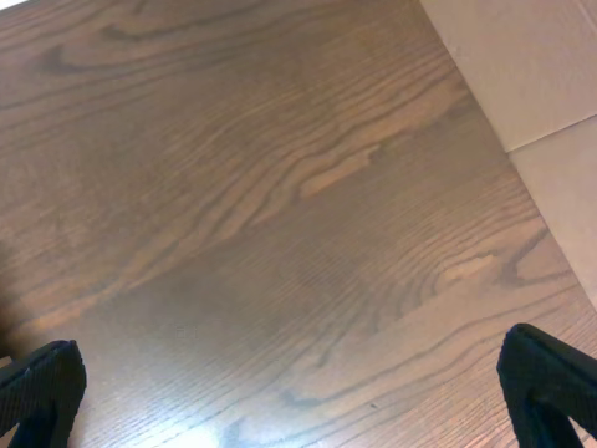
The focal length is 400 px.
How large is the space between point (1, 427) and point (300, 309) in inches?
16.40

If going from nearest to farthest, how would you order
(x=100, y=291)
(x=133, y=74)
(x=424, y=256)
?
(x=100, y=291)
(x=133, y=74)
(x=424, y=256)

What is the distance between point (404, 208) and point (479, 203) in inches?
4.11

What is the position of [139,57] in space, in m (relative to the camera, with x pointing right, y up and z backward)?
(-0.188, 0.197, -0.466)

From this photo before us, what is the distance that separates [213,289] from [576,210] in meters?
0.494

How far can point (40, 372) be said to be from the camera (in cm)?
7.2

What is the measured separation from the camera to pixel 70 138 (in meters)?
0.438

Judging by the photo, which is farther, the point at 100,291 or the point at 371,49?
the point at 371,49

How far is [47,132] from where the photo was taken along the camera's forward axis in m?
0.433

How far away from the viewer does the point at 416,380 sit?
1.588 ft

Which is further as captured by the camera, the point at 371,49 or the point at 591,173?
the point at 591,173

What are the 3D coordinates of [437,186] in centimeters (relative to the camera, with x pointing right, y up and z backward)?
(17.5, 4.8, -52.3)

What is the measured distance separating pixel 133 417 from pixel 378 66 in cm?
50.7

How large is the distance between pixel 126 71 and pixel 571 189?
0.598 meters

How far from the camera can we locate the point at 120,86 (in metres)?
0.456

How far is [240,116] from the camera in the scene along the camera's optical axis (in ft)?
1.579

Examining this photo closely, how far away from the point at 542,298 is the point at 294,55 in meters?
0.444

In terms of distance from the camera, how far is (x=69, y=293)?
417 mm

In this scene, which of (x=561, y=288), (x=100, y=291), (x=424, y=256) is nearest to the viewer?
(x=100, y=291)

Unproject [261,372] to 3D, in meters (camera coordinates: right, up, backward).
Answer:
(-0.041, -0.166, -0.448)

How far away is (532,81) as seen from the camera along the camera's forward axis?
1.893 ft

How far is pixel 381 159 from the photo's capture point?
20.14 inches

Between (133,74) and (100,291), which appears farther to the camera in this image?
(133,74)
